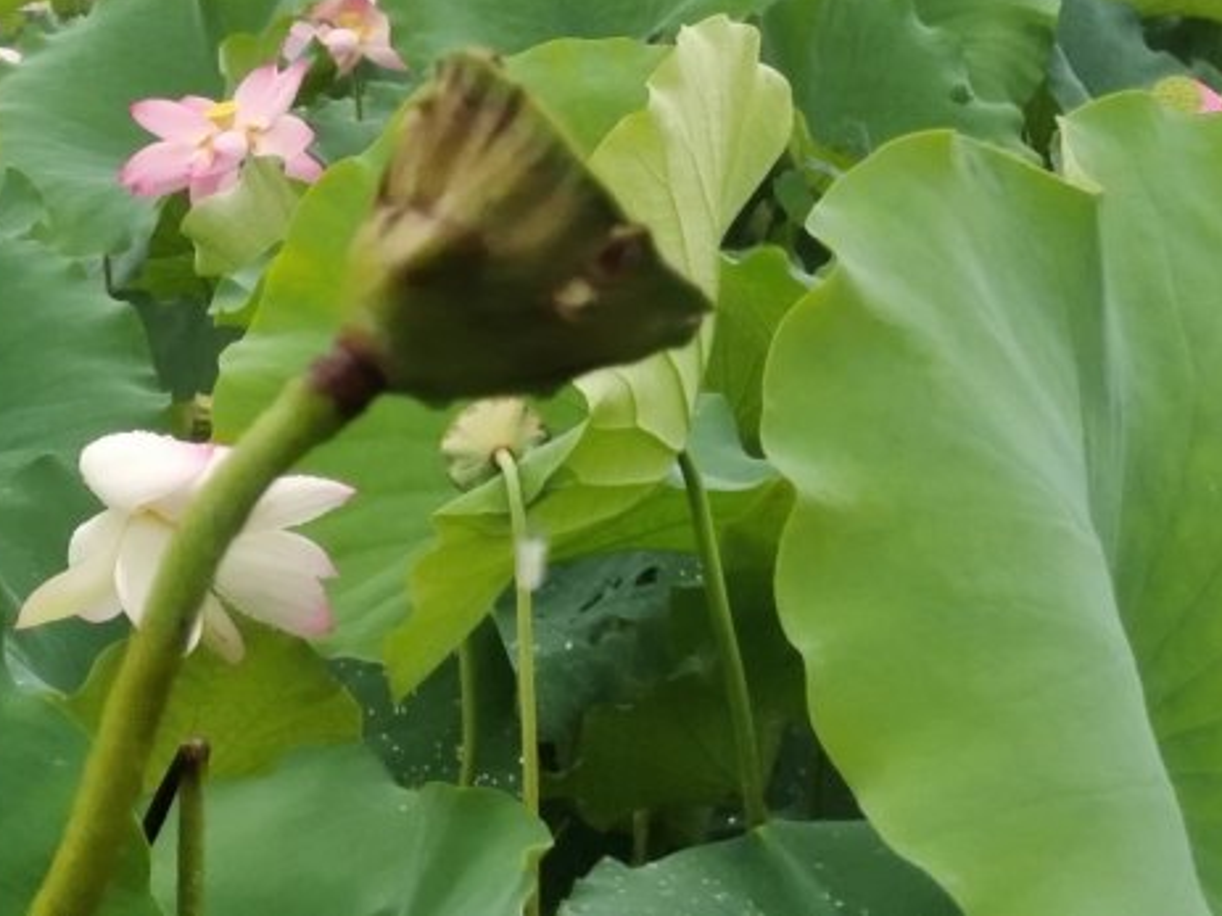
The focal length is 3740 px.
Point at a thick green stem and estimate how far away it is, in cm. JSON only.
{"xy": [727, 645], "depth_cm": 191.7}
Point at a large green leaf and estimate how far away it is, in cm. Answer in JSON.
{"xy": [650, 394], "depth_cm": 181.8}
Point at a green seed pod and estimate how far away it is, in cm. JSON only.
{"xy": [500, 252], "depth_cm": 117.2}
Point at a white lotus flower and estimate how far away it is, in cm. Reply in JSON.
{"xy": [151, 526], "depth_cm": 181.9}
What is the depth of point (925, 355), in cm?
176.2
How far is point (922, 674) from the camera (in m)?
1.676
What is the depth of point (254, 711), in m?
1.866
